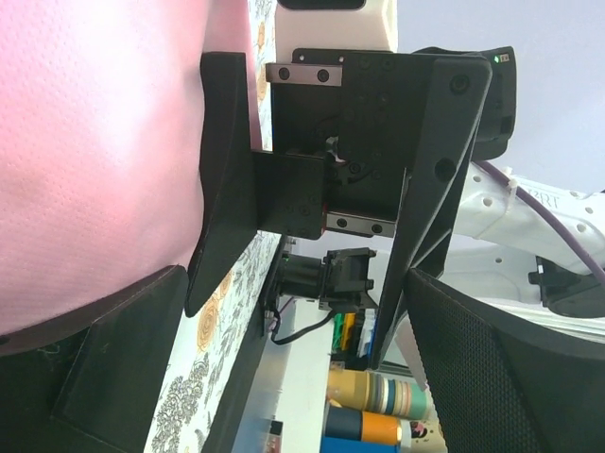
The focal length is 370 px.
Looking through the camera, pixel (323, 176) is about 19.5 centimetres away.
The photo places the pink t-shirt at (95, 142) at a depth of 9.6 centimetres.
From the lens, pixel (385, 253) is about 50.7 centimetres away.
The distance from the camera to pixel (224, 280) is 29.6 centimetres.
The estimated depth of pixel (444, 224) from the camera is 17.4 centimetres.
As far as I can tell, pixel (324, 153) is 19.8 centimetres from the camera.
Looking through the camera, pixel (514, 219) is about 30.9 centimetres away.
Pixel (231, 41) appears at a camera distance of 18.1 centimetres.
